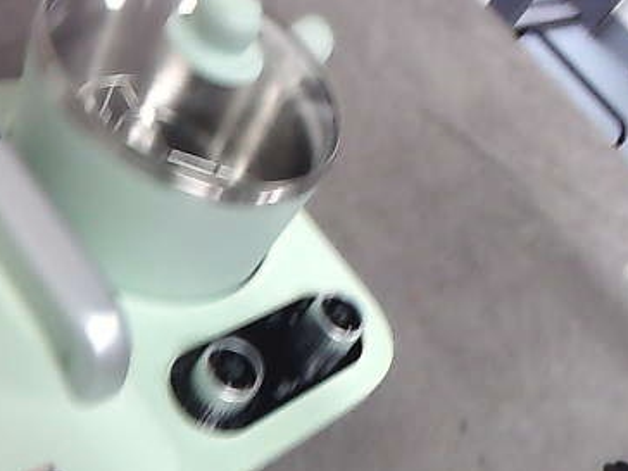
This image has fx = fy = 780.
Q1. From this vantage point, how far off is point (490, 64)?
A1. approximately 36.2 in

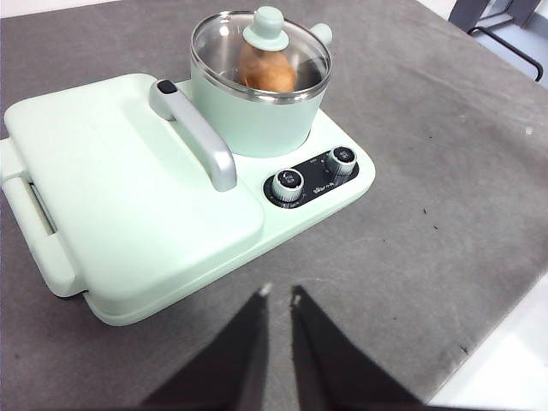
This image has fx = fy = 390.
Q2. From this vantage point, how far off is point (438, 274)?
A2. approximately 18.7 in

